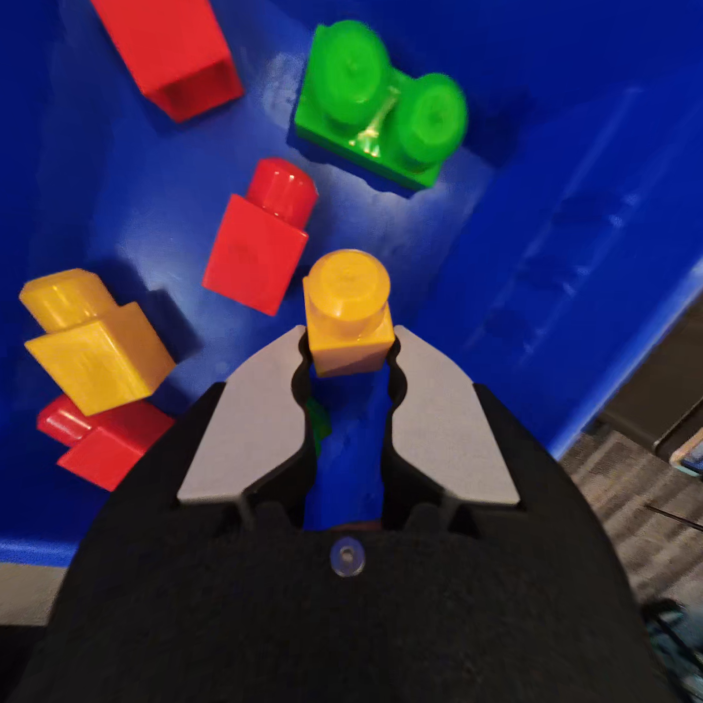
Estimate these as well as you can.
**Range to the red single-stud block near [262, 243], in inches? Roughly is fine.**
About 5 inches from the camera.

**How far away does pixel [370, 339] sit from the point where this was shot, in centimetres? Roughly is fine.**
It's about 11 centimetres away.

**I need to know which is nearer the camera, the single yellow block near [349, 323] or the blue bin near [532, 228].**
The single yellow block is closer.

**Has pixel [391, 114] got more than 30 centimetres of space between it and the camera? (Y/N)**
N.

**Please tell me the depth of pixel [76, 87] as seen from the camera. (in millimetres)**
It's roughly 114 millimetres from the lens.

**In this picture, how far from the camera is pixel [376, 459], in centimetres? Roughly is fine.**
About 17 centimetres from the camera.

